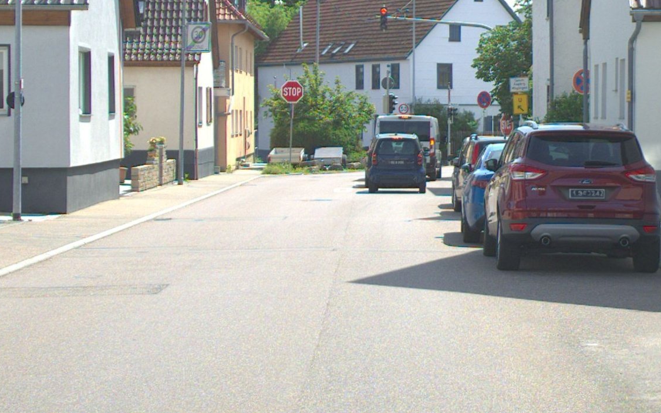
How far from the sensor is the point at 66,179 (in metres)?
38.4

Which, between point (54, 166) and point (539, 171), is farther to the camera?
point (54, 166)

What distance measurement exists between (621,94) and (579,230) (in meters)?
21.3

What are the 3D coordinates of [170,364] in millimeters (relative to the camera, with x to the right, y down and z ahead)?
(-1052, 1035, 13307)

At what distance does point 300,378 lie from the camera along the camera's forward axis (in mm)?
12463

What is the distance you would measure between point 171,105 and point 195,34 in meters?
2.47

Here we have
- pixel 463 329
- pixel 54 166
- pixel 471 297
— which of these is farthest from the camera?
pixel 54 166

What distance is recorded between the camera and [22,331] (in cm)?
1593

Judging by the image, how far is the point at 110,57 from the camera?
41.3 metres

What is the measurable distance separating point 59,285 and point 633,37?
22.0m

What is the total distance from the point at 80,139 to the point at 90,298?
64.3 ft

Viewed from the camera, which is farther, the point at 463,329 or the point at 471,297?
the point at 471,297

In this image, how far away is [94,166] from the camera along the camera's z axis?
3945 cm

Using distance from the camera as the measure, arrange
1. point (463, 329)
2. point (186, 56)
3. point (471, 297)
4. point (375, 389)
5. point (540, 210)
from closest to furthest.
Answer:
point (375, 389) < point (463, 329) < point (471, 297) < point (540, 210) < point (186, 56)

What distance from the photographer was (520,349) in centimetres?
1426

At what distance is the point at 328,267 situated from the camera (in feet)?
74.9

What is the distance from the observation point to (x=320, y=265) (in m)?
23.1

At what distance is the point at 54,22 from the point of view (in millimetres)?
38148

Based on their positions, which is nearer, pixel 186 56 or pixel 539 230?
pixel 539 230

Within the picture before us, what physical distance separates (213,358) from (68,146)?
25.0 meters

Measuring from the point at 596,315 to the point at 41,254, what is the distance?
10.0 metres

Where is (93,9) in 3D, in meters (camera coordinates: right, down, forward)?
(-4.56, -3.77, 38.81)

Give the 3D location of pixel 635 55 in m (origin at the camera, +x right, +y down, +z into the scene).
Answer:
(6.08, -2.99, 39.89)
